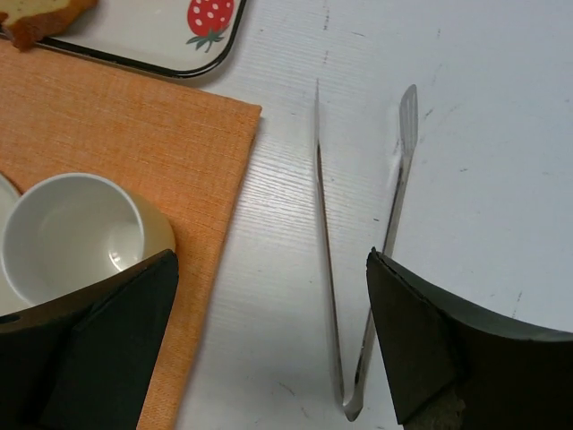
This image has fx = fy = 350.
**Question:** I need to know whether the bread is less than 28 inches from the hand's fingertips. Return JSON.
**Answer:** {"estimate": true}

**Question:** Distance from the end of the fingers to the glossy strawberry-print tray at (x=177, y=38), please. Give it in inches. No need to be exact. Return JSON.
**Answer:** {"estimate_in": 10}

